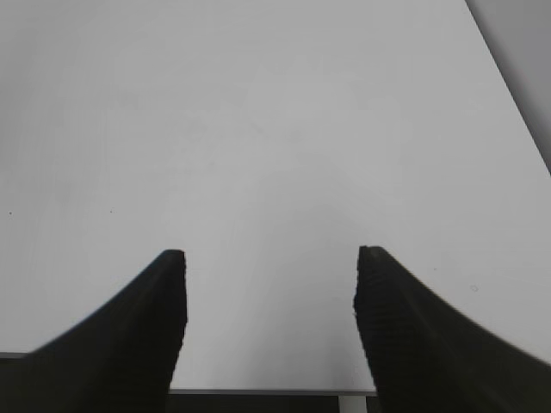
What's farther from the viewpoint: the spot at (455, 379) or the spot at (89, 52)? The spot at (89, 52).
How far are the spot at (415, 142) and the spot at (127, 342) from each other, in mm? 453 millimeters.
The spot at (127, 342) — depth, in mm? 76 millimeters.
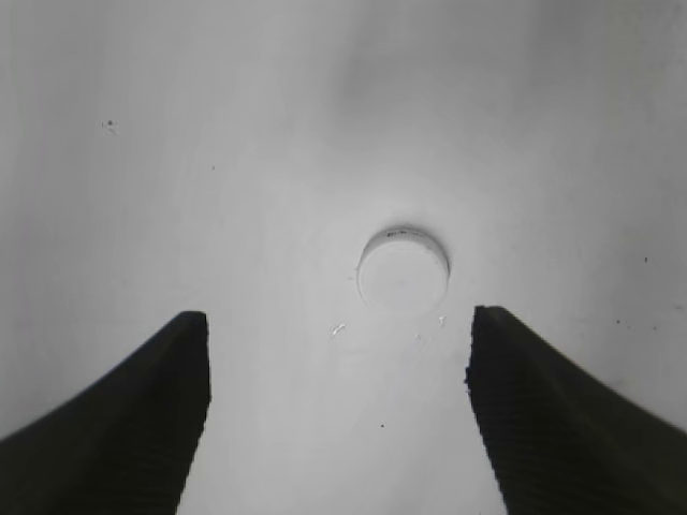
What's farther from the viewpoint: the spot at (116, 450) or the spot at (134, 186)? The spot at (134, 186).
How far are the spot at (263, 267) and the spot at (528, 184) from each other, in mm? 124 millimeters.
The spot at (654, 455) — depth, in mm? 67 millimeters.
